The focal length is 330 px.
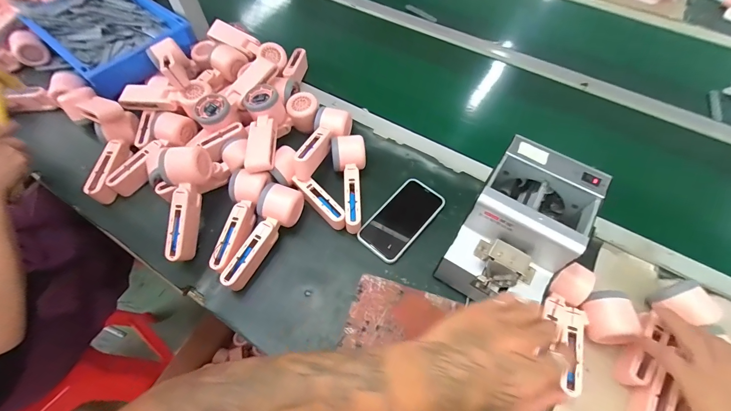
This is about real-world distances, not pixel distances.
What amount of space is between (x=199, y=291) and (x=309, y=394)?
0.897 feet

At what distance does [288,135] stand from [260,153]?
11.5 cm

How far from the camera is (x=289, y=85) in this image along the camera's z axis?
23.67 inches

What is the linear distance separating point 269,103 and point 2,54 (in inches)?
20.39

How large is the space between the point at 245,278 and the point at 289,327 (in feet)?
0.30

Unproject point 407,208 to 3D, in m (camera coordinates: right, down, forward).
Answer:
(0.069, 0.004, 0.535)

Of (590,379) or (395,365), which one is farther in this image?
(590,379)

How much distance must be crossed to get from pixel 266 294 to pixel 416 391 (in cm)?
28.0

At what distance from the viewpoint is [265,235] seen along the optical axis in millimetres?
473

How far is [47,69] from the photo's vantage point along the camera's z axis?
2.165ft

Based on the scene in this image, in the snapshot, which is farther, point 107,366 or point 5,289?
point 107,366

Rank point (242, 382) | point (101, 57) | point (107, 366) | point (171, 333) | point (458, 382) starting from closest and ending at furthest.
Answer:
point (458, 382)
point (242, 382)
point (101, 57)
point (107, 366)
point (171, 333)

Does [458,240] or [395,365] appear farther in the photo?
[458,240]

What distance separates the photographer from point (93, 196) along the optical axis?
0.50 m

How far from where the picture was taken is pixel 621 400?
401 mm

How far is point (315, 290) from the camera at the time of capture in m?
0.48

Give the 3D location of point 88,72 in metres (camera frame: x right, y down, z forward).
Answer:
(-0.479, -0.229, 0.566)

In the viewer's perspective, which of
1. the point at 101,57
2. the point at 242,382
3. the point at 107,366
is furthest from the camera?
the point at 107,366

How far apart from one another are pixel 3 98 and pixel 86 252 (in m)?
0.29

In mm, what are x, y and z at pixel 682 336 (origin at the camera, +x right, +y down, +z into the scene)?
(343, 142, 354)

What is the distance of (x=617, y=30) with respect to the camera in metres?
0.90

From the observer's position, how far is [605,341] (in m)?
0.41

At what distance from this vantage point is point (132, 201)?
1.836 ft
